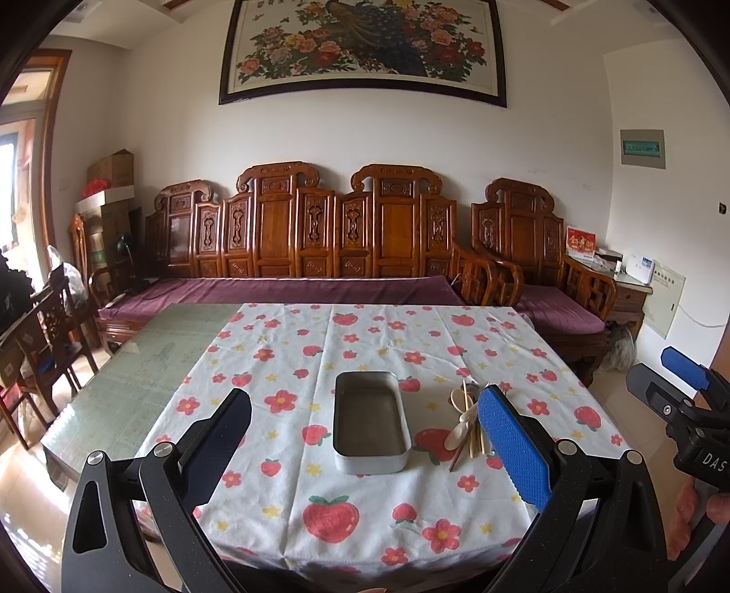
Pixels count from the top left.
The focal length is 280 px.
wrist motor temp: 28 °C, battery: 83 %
Can you tell how far the strawberry-print tablecloth @ [320, 493] is from the camera?
0.36 meters

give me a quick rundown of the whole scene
A table with a fruit-and-flower print cloth holds a metal tray and a small pile of utensils, with gripper jaws in the foreground. Behind it are a carved wooden bench and armchair with purple cushions, under a large framed picture of flowers and a peacock. There are chairs and stacked boxes on the left, and a small cabinet on the right.

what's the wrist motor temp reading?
28 °C

What's the camera depth reading for the tin @ [371, 422]?
0.50 meters

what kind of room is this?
It looks like a living room with carved wooden seating and a table in front of it.

The tin @ [371, 422] to the strawberry-print tablecloth @ [320, 493], how far?
0.18 meters

depth from camera for the spot at [255, 392]
0.56 meters

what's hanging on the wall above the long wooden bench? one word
Painting

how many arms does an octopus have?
An octopus has eight arms.

